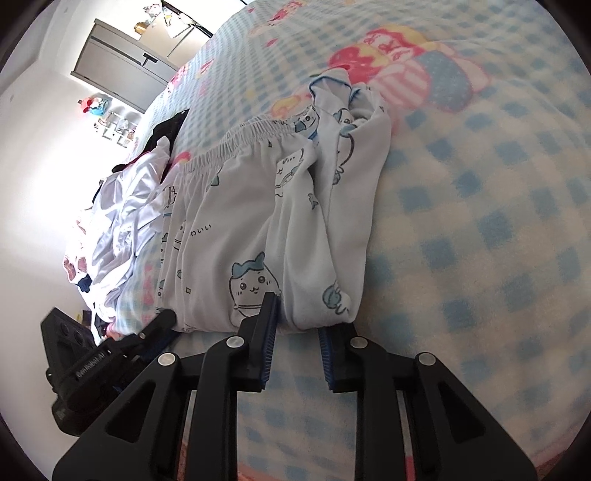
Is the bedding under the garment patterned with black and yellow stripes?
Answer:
No, it has a pale blue and white checked pattern with pink cartoon prints.
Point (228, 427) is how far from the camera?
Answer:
4.2 cm.
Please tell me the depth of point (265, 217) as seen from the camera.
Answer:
Around 14.0 cm.
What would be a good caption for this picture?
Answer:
Robot gripper at a folded garment on a bed
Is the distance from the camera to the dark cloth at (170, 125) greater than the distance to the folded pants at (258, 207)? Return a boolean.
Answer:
True
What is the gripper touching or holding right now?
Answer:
Its left finger is at the near edge of the white printed garment, and it seems to be touching or pinching the fabric.
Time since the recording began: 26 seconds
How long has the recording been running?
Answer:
The recording has been running for 26 seconds.
